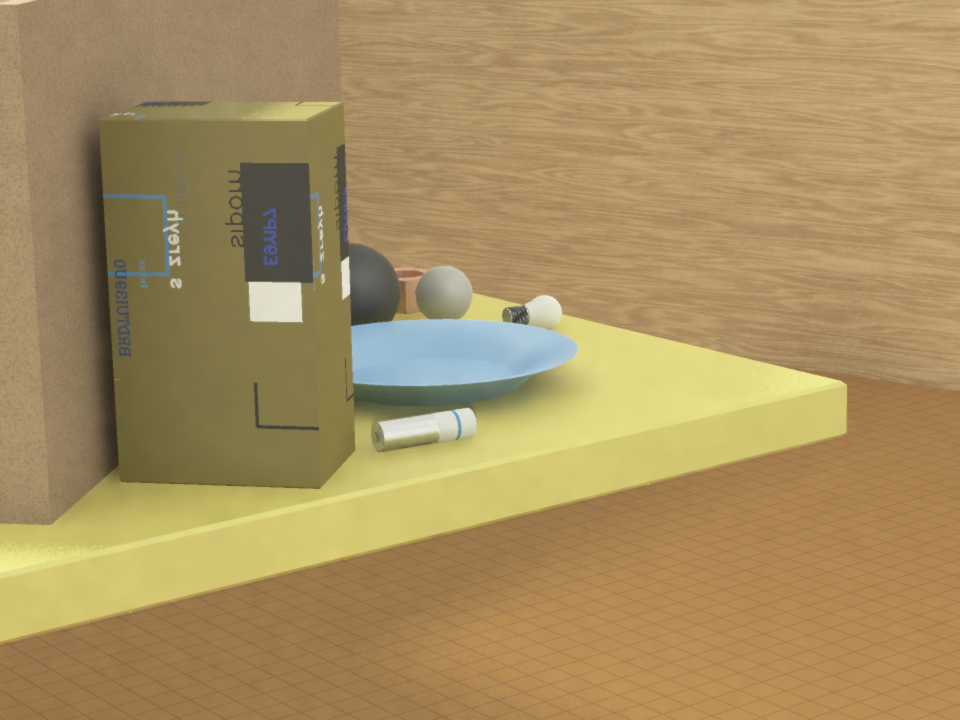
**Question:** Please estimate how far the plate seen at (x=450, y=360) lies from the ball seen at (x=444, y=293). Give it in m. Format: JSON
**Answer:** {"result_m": 0.10}

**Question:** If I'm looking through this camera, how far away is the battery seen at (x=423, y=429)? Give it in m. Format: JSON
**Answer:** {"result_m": 1.08}

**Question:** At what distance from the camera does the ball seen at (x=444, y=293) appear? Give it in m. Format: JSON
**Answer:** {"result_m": 1.34}

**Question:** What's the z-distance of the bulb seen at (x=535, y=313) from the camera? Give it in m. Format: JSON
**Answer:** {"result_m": 1.32}

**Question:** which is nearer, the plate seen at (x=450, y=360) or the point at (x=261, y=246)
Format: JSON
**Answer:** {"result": "point at (x=261, y=246)"}

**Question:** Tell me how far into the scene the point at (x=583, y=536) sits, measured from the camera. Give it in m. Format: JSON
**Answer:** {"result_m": 3.88}

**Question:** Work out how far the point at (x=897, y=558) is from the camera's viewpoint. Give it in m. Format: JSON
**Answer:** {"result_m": 3.73}

